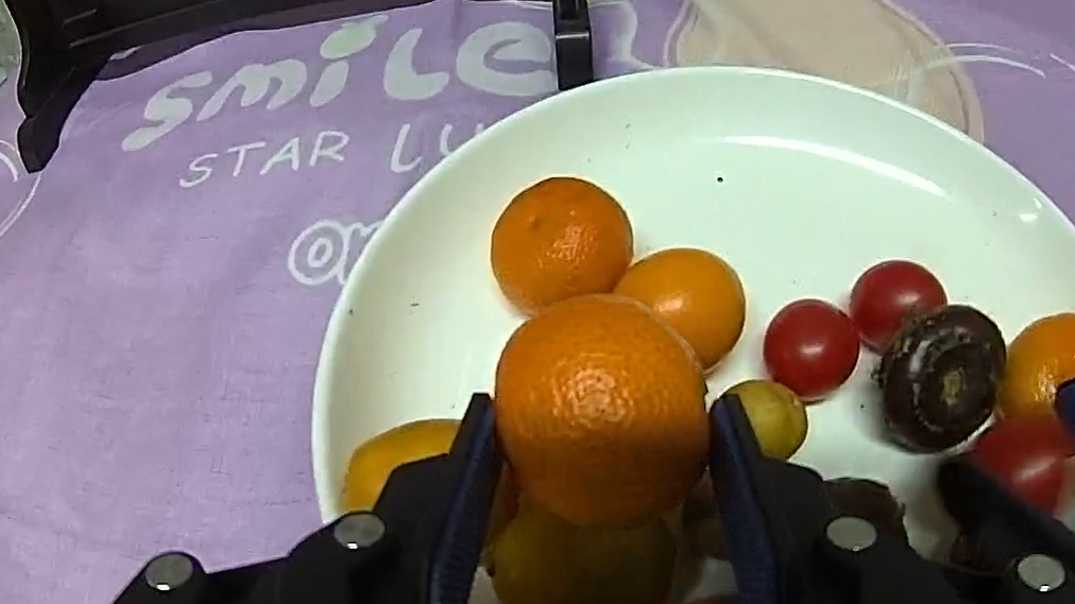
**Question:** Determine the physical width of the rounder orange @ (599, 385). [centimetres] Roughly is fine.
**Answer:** Approximately 4 cm.

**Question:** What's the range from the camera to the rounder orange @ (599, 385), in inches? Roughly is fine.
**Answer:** Approximately 4 in.

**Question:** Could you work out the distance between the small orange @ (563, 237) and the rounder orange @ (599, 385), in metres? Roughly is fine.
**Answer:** Approximately 0.09 m.

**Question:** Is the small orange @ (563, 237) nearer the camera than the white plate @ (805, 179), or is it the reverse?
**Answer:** The small orange.

